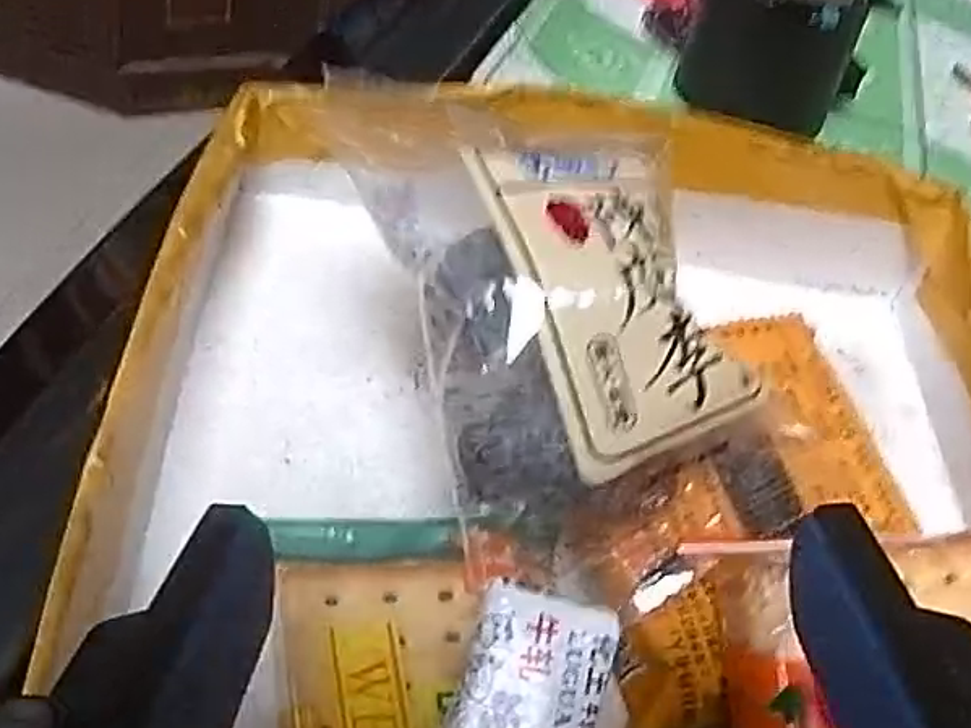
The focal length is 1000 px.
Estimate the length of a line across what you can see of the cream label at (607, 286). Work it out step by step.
True size ≈ 5.9 cm
Endpoints: (550, 149), (676, 449)
Size in the image = √((676 - 550)² + (449 - 149)²) = 325 px
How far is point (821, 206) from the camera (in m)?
0.247
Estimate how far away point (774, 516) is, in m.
0.188
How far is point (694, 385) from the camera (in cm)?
16.8
